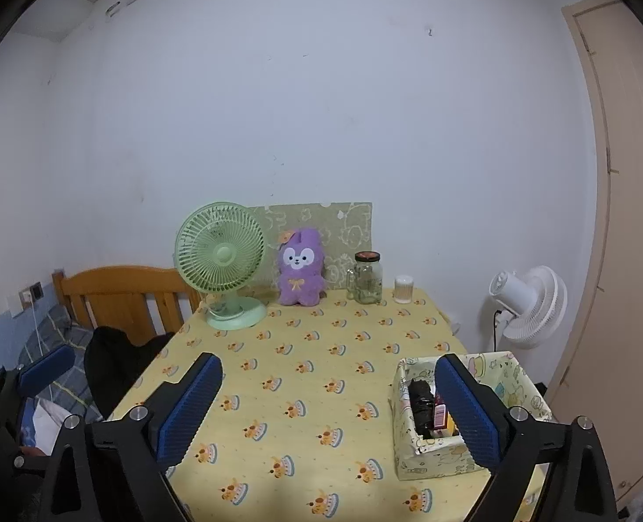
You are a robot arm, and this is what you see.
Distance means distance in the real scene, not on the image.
> Tell me how far it is between the spot at (x=306, y=79) and the spot at (x=380, y=88).
228 mm
> So how far away from us is the spot at (x=125, y=274) in this picture?
861 mm
> Estimate how far from the lens the spot at (x=312, y=169) is.
785 mm
> How much distance separates the camera from the spot at (x=306, y=79)?
704 mm
> depth of the spot at (x=305, y=87)
712 mm
